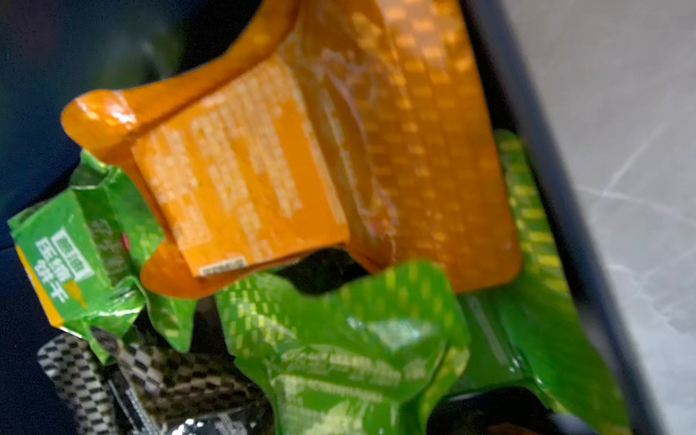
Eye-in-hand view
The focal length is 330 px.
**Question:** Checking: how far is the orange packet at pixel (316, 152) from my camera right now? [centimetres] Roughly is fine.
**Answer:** Depth: 6 cm.

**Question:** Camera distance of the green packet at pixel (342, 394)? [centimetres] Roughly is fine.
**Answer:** The green packet at pixel (342, 394) sits about 7 cm away.

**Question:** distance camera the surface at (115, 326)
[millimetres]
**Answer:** 103 mm or so.

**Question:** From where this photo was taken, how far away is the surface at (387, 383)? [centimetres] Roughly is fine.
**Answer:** Close to 7 cm.

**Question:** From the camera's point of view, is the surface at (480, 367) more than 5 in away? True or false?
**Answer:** False.

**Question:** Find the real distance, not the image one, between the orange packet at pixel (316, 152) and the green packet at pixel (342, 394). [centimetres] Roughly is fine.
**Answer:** They're about 5 cm apart.

